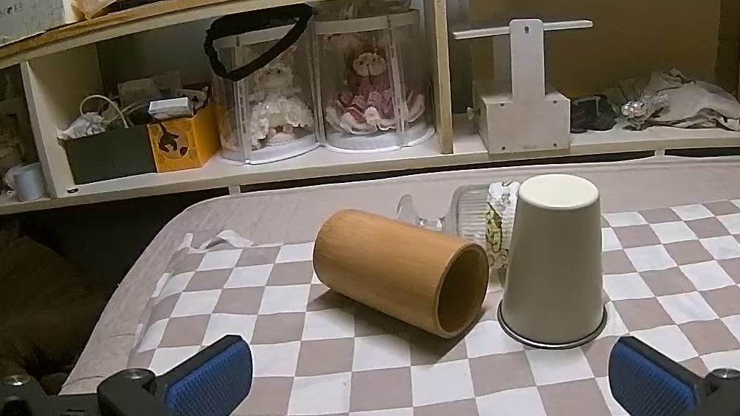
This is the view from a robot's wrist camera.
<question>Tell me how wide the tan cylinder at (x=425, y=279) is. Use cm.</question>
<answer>Close to 6.4 cm.</answer>
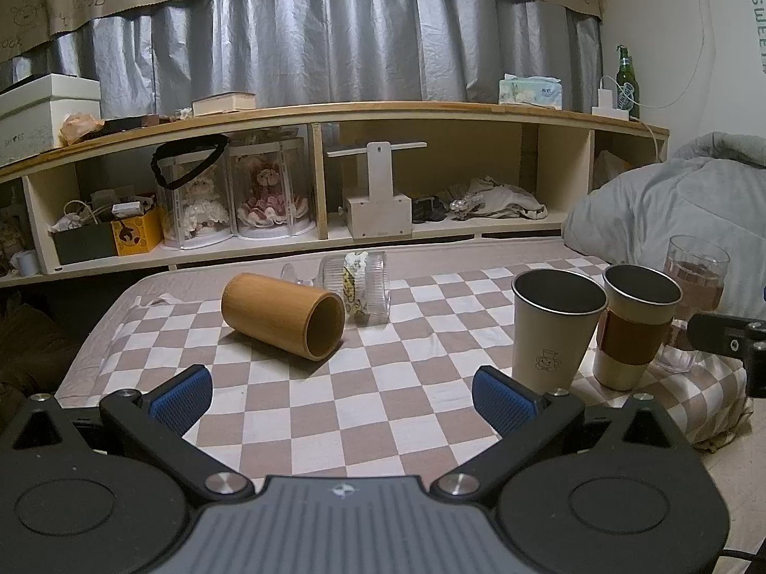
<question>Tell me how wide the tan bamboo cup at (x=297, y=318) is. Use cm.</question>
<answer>Close to 6.4 cm.</answer>
